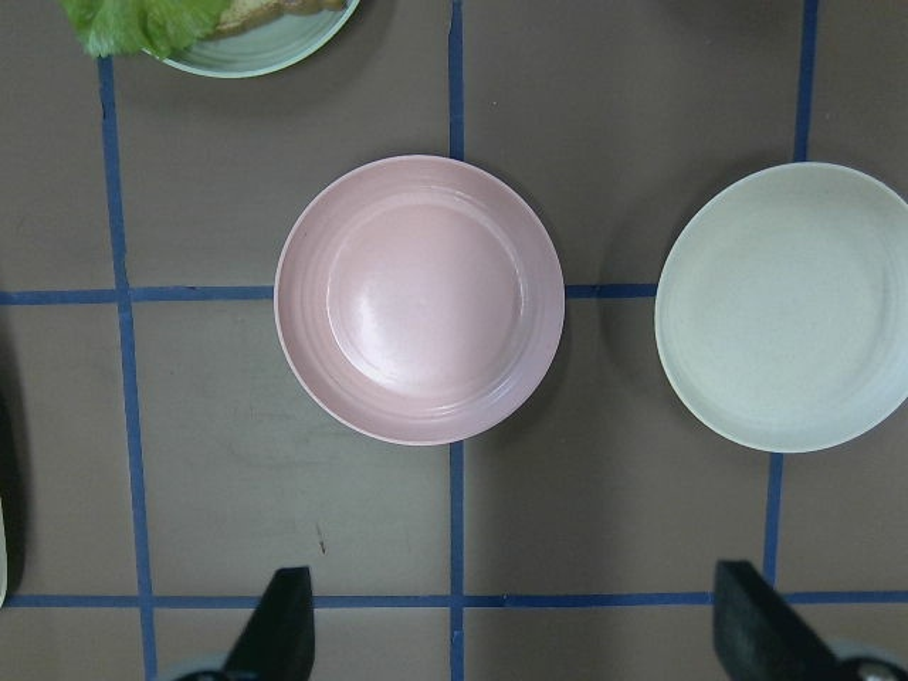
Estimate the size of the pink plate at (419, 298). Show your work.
True size ≈ 20.4 cm
Opposite edges: (419, 155), (419, 444)
Size in the image = 444 - 155 = 289 px
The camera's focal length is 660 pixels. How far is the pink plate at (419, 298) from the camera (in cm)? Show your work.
Depth = focal length × true size / size in the image = 660 × 20.4 / 289 = 46.6 cm
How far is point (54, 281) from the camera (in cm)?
47.8
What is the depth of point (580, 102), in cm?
46.1
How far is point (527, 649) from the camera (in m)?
0.519
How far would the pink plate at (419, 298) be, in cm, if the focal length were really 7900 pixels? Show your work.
Depth = focal length × true size / size in the image = 7900 × 20.4 / 289 = 557.6 cm
